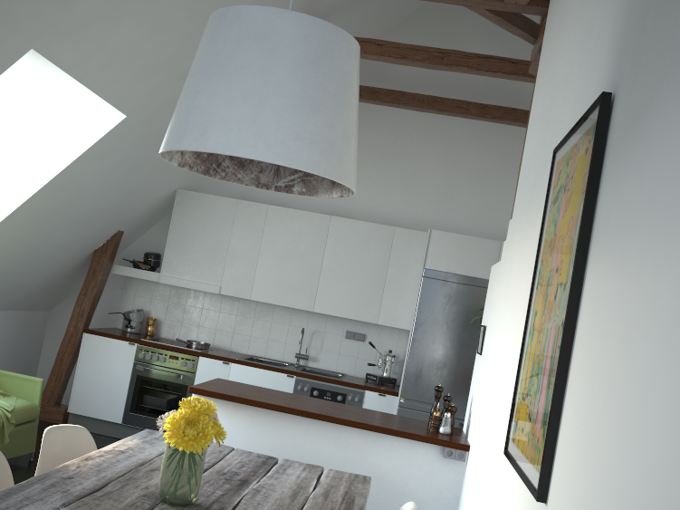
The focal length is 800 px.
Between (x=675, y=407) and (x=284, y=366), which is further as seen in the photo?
(x=284, y=366)

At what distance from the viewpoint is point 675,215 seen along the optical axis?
1.57 meters

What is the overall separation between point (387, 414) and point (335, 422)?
69 cm

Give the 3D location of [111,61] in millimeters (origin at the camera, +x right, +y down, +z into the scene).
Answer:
(-1386, -1177, 4820)

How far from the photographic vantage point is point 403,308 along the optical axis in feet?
24.0

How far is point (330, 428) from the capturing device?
15.5 ft

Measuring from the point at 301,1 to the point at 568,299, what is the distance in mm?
4282

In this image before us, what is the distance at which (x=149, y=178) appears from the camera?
6888mm

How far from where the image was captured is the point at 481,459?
3.98 m

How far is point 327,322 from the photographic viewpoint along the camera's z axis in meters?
7.82

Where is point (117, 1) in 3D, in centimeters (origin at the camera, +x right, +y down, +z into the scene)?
(-122, -139, 434)

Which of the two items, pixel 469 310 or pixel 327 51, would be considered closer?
pixel 327 51

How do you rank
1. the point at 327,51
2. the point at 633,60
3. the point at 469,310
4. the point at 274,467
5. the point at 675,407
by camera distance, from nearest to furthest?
the point at 675,407, the point at 633,60, the point at 327,51, the point at 274,467, the point at 469,310

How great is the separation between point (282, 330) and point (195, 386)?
3031mm

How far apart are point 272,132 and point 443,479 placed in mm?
2867

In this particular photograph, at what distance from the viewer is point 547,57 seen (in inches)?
169

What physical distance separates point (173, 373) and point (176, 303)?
104cm

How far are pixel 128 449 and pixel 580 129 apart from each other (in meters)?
2.24

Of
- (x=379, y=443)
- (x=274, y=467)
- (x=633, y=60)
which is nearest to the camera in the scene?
(x=633, y=60)

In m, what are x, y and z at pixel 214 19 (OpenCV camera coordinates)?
(-0.42, -0.79, 2.67)

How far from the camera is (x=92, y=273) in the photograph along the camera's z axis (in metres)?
7.43

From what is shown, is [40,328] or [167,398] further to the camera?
[40,328]

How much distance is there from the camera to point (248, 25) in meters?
2.56
